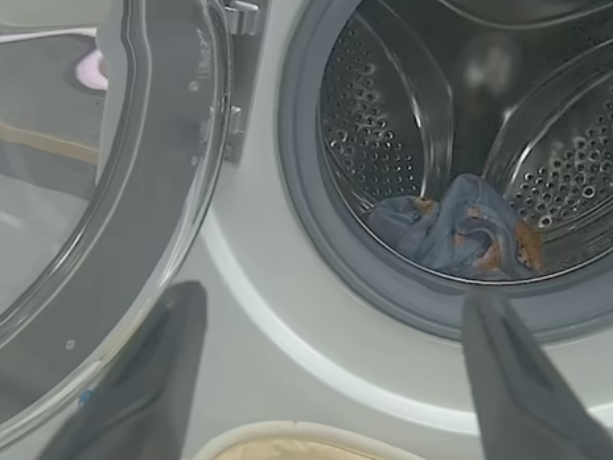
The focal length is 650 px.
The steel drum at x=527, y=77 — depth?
Roughly 0.746 meters.

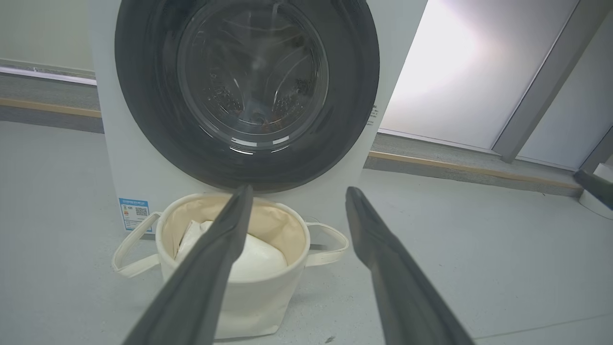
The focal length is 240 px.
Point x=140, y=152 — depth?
Roughly 0.513 meters.

